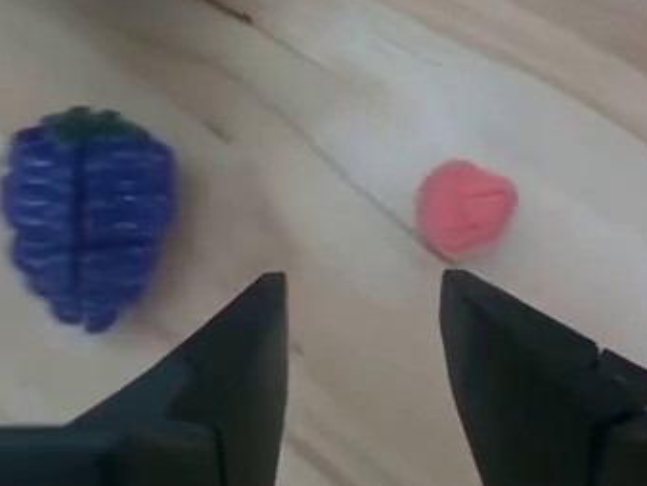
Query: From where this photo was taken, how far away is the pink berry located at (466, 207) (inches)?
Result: The depth is 6.6 in.
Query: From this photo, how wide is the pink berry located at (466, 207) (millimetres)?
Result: My estimate is 27 mm.
